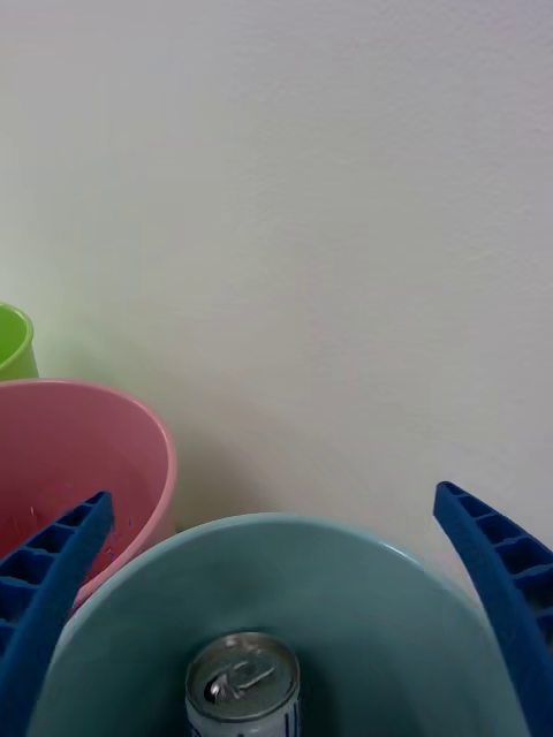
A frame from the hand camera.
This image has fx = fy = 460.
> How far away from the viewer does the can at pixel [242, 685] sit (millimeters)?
About 198 millimeters.
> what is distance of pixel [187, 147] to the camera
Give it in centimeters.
About 28.7 centimeters.
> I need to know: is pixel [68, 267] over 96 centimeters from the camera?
No.
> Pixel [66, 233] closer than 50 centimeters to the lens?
Yes.
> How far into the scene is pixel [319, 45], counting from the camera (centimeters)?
About 22.9 centimeters.
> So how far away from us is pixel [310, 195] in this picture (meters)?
About 0.258 meters.
